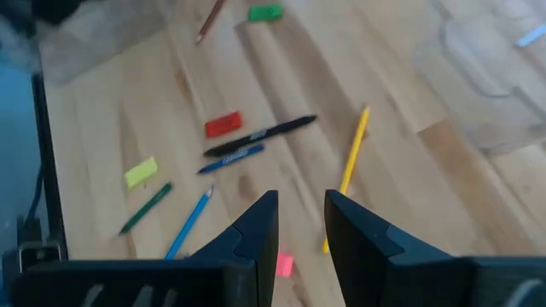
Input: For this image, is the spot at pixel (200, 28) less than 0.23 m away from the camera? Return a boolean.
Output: false
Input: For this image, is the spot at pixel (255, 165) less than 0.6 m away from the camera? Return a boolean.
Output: true
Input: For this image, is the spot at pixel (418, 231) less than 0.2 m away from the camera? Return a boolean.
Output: false
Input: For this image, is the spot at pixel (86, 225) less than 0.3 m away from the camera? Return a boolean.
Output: false
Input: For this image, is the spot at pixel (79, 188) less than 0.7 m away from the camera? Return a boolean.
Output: true
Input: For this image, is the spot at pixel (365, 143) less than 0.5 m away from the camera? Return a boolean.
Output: true
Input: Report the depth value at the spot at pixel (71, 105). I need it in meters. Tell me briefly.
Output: Around 0.426 m.
